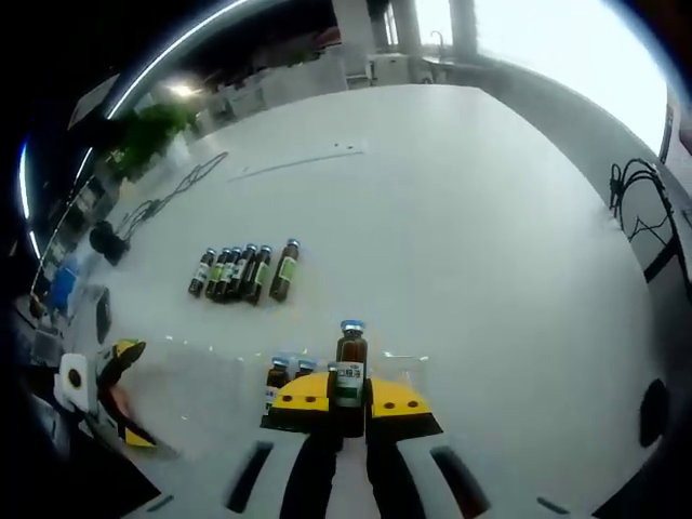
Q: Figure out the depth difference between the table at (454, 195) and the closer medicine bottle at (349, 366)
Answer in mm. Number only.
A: 153
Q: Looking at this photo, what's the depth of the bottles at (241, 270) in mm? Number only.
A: 228
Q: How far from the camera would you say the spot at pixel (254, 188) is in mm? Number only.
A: 356
